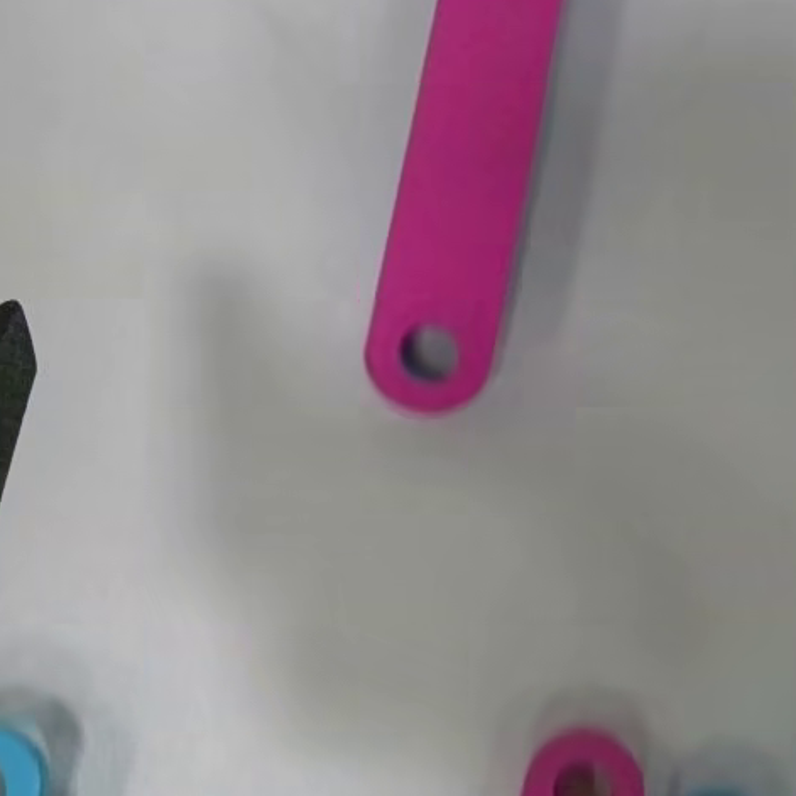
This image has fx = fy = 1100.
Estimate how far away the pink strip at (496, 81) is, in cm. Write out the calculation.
Physical span ≈ 1.9 cm
Edges: (425, 67), (544, 91)
Span in pixels = √((544 - 425)² + (91 - 67)²) = 121 px
Depth = focal length · physical span / span in pixels = 1100 · 1.9 / 121 = 17.3 cm
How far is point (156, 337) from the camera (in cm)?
18.7
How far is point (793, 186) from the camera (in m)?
0.18
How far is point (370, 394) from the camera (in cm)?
18.1
